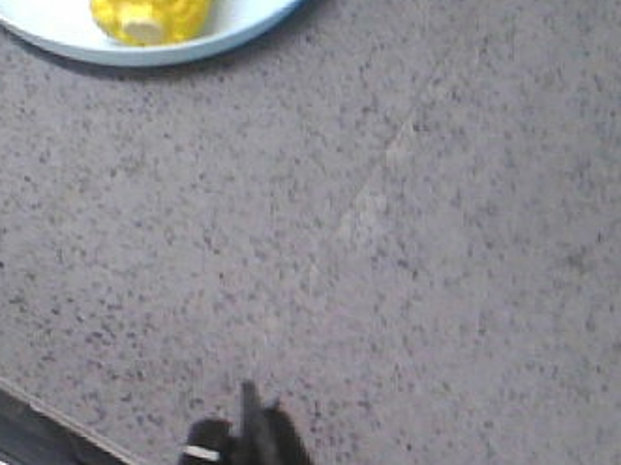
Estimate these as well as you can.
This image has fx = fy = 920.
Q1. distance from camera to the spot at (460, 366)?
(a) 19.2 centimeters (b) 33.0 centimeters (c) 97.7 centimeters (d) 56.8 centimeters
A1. b

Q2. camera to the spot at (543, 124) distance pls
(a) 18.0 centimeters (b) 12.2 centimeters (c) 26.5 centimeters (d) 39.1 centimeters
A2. d

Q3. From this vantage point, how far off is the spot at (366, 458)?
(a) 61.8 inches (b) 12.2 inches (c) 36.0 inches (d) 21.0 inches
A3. b

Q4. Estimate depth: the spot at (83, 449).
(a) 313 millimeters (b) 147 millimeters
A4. a

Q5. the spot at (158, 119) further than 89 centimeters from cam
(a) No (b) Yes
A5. a

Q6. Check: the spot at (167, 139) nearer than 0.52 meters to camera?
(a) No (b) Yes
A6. b

